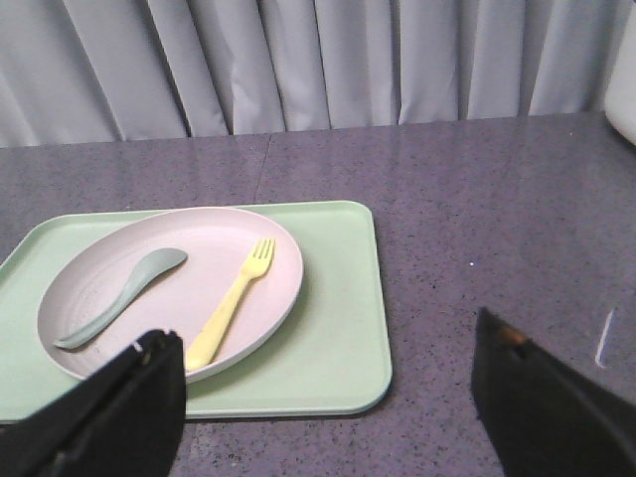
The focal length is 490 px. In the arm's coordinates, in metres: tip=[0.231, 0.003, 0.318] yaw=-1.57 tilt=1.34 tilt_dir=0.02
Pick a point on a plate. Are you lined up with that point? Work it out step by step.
Plate: pixel (217, 236)
Spot straight below the gripper: below the image
Gap right in the image ~ -0.129 m
Gap up in the image ~ 0.344 m
Image right, in the arm's axes = (cos(yaw), sin(yaw)) = (cos(-1.57), sin(-1.57)) = (0.001, -1.000)
Image up, in the arm's axes = (-sin(yaw), cos(yaw)) = (1.000, 0.001)
Move = gap right * image right + gap up * image up = -0.129 * (0.001, -1.000) + 0.344 * (1.000, 0.001) = (0.344, 0.129) m
New position = tip + move = (0.231, 0.003) + (0.344, 0.129) = (0.575, 0.132) m
Length of the move = sqrt(0.344**2 + 0.129**2) = 0.367 m
Lined up (within 0.02 m)? 0.367 >= 0.02, so no
